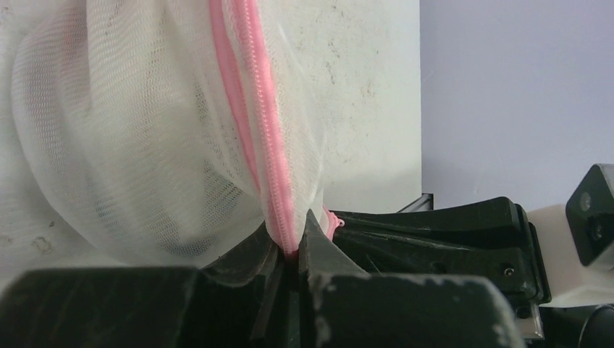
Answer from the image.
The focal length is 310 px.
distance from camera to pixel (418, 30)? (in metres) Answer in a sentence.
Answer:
Pixel (418, 30) sits 0.652 m from the camera.
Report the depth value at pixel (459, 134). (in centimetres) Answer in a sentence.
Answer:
Relative to the camera, pixel (459, 134) sits at a depth of 68.7 cm.
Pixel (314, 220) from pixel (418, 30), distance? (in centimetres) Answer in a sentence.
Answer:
Going straight from pixel (314, 220) to pixel (418, 30) covers 66.3 cm.
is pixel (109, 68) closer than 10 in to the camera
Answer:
yes
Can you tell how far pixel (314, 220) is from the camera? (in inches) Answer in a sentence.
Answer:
The camera is separated from pixel (314, 220) by 4.8 in.
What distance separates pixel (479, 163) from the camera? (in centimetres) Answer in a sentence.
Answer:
In camera coordinates, pixel (479, 163) has a depth of 67.3 cm.
